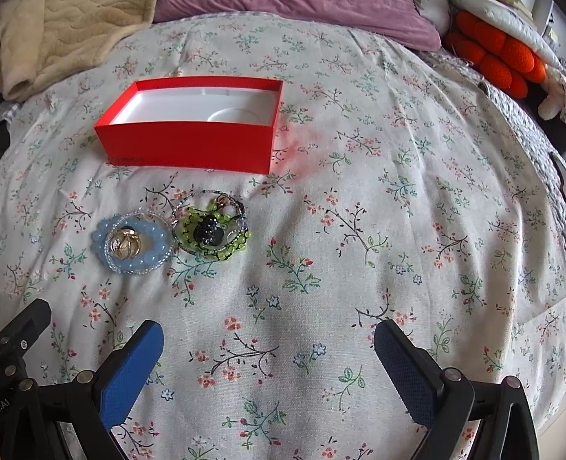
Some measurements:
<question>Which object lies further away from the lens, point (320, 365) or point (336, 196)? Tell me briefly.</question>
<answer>Between point (320, 365) and point (336, 196), the object deeper in the scene is point (336, 196).</answer>
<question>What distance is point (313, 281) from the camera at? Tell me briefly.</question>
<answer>The range from the camera to point (313, 281) is 19.7cm.</answer>
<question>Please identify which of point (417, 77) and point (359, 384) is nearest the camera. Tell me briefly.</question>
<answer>Comparing point (417, 77) with point (359, 384), the nearer to the camera is point (359, 384).</answer>
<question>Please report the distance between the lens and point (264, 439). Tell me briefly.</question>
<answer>Point (264, 439) appears at a camera distance of 13.4cm.</answer>
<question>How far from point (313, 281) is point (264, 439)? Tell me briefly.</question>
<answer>Measured point to point, point (264, 439) and point (313, 281) are 13.2cm apart.</answer>
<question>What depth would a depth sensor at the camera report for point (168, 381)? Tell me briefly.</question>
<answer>Point (168, 381) sits 14.4cm from the camera.</answer>
